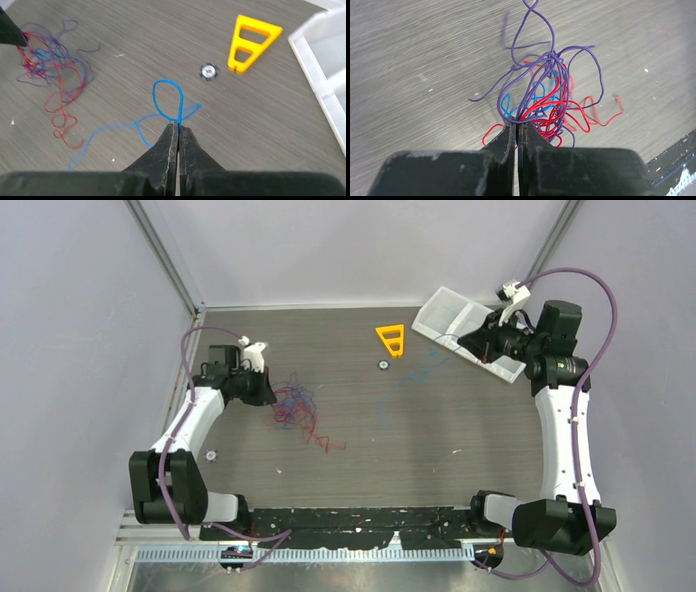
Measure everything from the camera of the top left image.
<question>Range to the spot at pixel (39, 98)? I need it in m. Round it.</question>
<answer>~0.60 m</answer>
<question>How far is the spot at pixel (266, 132) from me, looking through this camera? I need it in m. Round it.</question>
<answer>~0.44 m</answer>
<question>What's the distance from my viewpoint to the spot at pixel (234, 48)? I need it in m. Round it.</question>
<answer>~0.50 m</answer>
<question>Who's farther from the camera here, the spot at pixel (60, 72) or the spot at pixel (290, 81)?</question>
<answer>the spot at pixel (60, 72)</answer>
